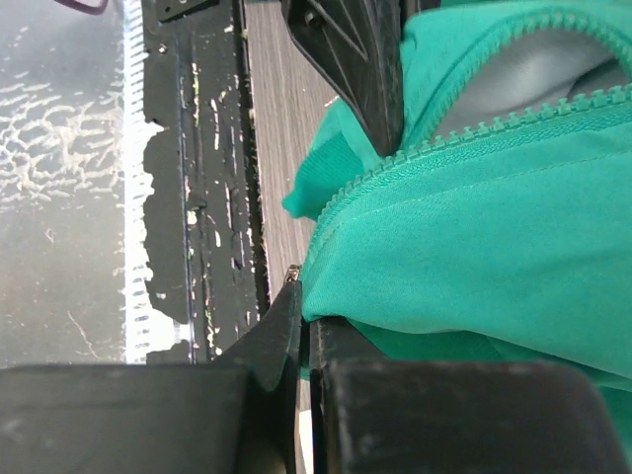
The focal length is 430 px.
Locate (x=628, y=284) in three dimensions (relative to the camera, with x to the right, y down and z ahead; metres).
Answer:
(0.079, 0.012, 0.108)

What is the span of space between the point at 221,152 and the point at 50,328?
22.8 cm

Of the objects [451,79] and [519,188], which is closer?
[519,188]

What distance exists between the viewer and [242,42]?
0.388 metres

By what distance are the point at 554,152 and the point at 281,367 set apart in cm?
8.6

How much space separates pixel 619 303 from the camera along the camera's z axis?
10.8cm

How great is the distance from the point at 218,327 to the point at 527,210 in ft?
0.873

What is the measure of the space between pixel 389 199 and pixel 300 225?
0.216 metres

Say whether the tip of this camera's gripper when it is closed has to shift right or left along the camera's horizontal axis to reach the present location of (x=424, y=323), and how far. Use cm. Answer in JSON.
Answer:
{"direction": "right", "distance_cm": 3.1}

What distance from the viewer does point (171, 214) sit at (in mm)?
366

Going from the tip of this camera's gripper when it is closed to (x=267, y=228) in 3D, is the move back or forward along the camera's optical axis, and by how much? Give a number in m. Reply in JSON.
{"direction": "forward", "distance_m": 0.181}

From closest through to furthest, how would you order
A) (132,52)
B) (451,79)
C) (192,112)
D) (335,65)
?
(451,79) < (335,65) < (192,112) < (132,52)

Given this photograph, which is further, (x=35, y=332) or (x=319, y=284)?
(x=35, y=332)

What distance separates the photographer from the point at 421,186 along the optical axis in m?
0.106

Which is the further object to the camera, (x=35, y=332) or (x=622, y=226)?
(x=35, y=332)

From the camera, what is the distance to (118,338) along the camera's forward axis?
0.357 meters

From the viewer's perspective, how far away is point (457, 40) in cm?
14.1

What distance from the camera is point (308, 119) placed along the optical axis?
0.339 m

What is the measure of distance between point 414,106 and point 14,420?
14.9 cm

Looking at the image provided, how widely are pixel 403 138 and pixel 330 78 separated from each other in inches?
1.80

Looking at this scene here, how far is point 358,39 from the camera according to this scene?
0.165 metres

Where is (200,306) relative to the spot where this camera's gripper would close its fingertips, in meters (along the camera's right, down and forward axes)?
(-0.087, 0.035, 0.187)

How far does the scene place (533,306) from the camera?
10.9 centimetres

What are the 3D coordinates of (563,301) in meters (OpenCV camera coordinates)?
(0.063, 0.017, 0.108)

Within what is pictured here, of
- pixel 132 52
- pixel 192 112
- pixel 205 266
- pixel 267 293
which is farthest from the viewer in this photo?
pixel 132 52

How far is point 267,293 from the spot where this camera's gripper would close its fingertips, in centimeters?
17.7

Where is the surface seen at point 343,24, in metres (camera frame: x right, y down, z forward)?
(0.011, -0.083, 0.168)
